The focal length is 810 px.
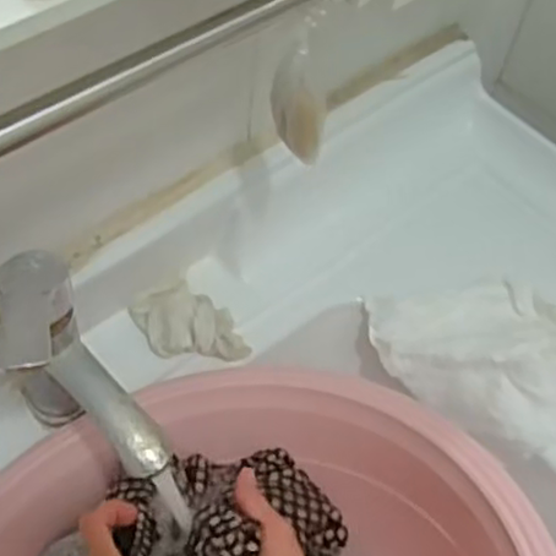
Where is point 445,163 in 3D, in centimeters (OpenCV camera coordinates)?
(16.2, -11.3, 79.3)

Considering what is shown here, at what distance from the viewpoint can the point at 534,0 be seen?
88.3cm

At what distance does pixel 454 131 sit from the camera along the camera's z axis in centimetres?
79.7

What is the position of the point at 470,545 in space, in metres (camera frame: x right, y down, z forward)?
(0.118, 0.163, 0.534)

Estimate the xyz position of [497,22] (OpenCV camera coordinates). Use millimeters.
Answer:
(250, -292, 916)

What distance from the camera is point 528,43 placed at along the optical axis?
3.018 ft

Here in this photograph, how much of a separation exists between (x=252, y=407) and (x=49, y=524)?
6.88 inches

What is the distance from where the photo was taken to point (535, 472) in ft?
2.18

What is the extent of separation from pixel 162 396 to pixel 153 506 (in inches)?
4.75

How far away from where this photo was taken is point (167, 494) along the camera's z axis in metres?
0.54

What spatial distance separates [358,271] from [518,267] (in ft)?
0.49

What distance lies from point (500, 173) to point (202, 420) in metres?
0.37

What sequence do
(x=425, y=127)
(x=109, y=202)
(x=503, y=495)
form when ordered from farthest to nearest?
(x=425, y=127) > (x=109, y=202) > (x=503, y=495)

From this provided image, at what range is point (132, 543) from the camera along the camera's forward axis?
21.28 inches

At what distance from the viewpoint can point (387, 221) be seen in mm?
776

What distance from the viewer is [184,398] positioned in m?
0.67

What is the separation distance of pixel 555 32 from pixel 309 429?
544 millimetres

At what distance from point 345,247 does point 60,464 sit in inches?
12.43

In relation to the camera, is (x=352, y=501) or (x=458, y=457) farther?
(x=352, y=501)

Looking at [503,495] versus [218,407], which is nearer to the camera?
[503,495]

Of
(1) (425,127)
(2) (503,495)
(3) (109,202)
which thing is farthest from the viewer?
(1) (425,127)

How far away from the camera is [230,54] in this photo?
2.017 feet
